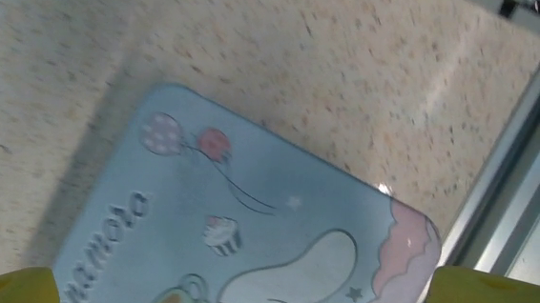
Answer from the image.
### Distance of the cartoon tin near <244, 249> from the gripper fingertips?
4.6 centimeters

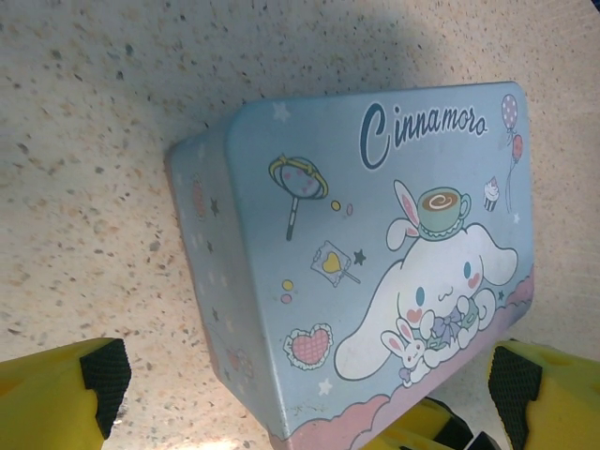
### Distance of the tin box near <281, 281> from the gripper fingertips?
2.9 centimeters

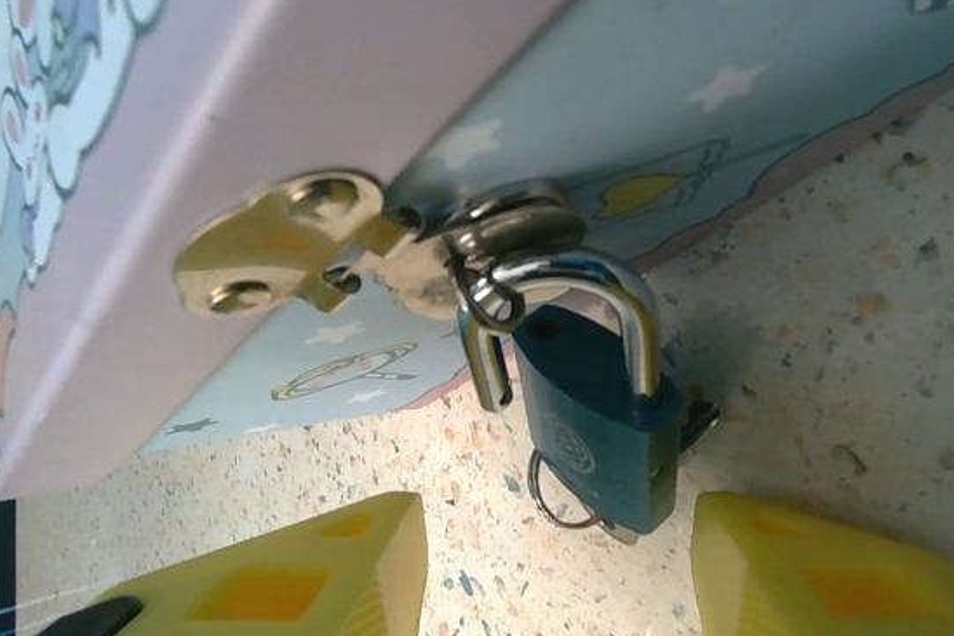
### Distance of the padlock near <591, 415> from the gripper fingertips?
2.4 centimeters

